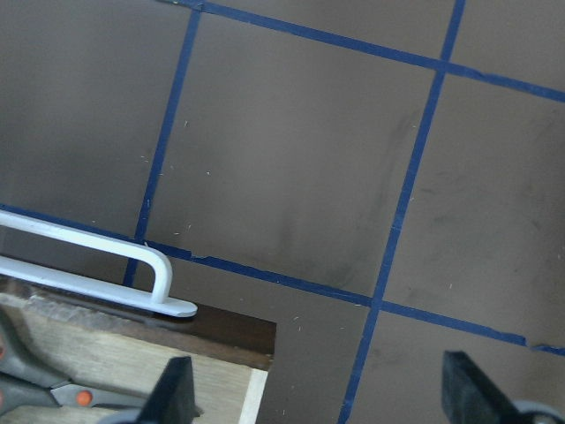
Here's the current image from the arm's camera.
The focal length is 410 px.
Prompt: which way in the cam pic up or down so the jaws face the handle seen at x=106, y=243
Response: up

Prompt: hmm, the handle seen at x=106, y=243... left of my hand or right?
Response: left

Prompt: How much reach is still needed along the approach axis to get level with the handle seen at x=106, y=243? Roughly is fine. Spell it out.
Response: nine centimetres

